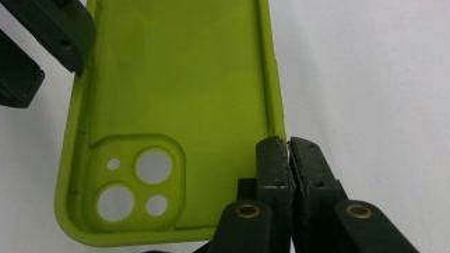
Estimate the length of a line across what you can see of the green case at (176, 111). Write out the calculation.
Physical size ≈ 6.4 cm
Edge pixels: (70, 111), (281, 111)
Apparent size = 281 − 70 = 211 px
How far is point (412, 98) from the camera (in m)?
0.264
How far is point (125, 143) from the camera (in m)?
0.095
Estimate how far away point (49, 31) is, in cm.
8.3
